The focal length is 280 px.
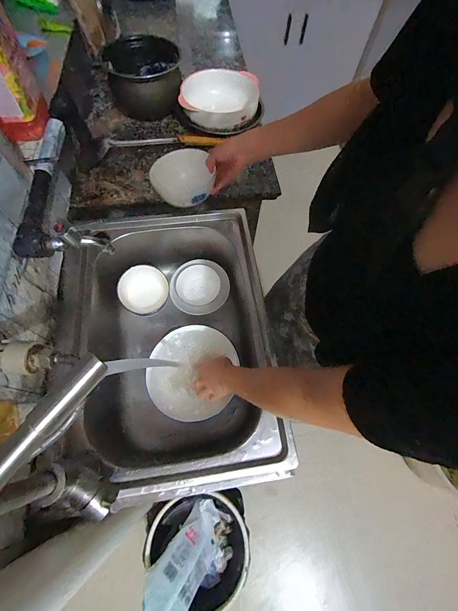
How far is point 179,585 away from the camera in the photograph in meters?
0.681

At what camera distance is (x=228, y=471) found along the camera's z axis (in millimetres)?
443

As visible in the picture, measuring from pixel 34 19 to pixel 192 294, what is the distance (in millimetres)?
819

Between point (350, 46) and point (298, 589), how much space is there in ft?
8.140

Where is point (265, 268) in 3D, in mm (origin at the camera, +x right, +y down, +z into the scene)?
(117, -125, 891)

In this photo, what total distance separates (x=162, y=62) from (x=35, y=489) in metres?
0.970

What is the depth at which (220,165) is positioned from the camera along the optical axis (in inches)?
20.84

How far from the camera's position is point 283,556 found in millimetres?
968

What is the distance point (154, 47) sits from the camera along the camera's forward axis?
694mm

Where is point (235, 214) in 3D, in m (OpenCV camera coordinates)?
(0.015, -0.214, 0.628)

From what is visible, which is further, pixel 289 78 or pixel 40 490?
pixel 289 78

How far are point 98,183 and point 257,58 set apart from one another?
54.81 inches

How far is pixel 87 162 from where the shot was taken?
67.2 centimetres

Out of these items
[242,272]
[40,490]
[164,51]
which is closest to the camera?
[40,490]

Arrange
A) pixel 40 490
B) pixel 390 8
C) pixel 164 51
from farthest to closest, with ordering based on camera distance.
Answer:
pixel 390 8 → pixel 164 51 → pixel 40 490

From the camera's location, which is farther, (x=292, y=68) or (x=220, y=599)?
(x=292, y=68)

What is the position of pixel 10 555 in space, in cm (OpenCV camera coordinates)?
(-25.5, 28.8, 34.0)

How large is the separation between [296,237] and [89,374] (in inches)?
29.98

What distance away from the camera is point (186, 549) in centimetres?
74.2

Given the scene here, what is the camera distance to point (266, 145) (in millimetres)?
483

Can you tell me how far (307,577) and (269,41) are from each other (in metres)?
2.299

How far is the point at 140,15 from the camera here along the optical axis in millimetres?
1006

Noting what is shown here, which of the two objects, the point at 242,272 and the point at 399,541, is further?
the point at 399,541
